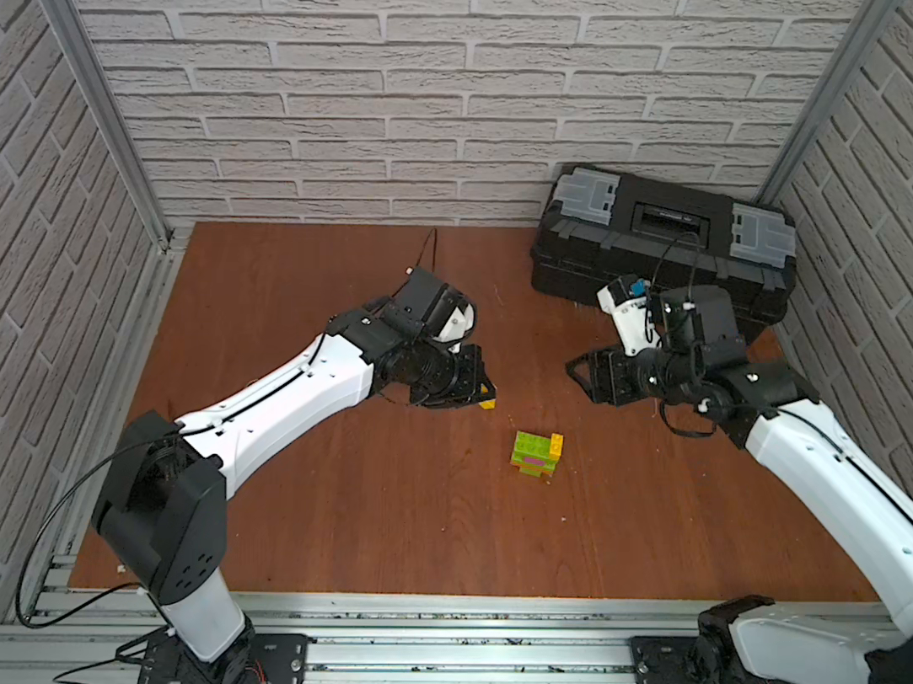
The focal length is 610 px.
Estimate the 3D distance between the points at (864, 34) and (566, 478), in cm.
79.9
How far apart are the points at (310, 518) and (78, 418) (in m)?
0.433
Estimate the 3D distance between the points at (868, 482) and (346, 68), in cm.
87.2
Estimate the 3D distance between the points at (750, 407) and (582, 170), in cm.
65.2
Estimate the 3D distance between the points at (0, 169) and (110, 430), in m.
0.426
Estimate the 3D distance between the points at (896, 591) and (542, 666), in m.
0.463
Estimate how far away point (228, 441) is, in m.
0.474
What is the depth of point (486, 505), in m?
0.888
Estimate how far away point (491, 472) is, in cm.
92.1
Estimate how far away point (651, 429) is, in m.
0.970
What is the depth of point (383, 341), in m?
0.599
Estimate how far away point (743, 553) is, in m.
0.857
